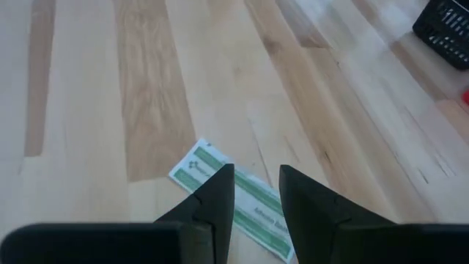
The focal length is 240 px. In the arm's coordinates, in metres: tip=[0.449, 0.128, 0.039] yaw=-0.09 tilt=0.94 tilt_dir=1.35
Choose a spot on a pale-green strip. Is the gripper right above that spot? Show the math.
Pale-green strip: pixel (267, 199)
Going straight down, the gripper lands at: (238, 201)
Gap right in the picture ≈ 0.019 m
Gap up in the picture ≈ 0.003 m
Picture right, in the arm's axes = (cos(yaw), sin(yaw)) = (cos(-0.09), sin(-0.09)) = (0.996, -0.090)
Picture up, in the arm's axes = (-sin(yaw), cos(yaw)) = (0.090, 0.996)
Move = gap right · picture right + gap up · picture up = 0.019 · (0.996, -0.090) + 0.003 · (0.090, 0.996) = (0.019, 0.001) m
Goal = tip + move = (0.449, 0.128) + (0.019, 0.001) = (0.468, 0.129) m
Distance to move = √(0.019² + 0.001²) = 0.019 m
Lined up (within 0.02 m)? 0.019 < 0.02, so yes
